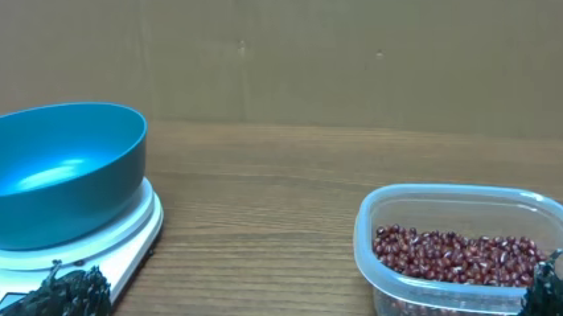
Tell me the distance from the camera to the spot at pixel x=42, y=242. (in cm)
33.4

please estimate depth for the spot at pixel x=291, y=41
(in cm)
58.6

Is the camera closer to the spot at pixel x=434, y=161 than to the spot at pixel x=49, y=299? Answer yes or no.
no

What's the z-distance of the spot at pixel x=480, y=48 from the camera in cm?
54.0

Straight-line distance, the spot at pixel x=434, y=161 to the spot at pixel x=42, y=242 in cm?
41.4

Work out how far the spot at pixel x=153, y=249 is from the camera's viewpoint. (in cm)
40.3

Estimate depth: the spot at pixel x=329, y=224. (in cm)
42.3

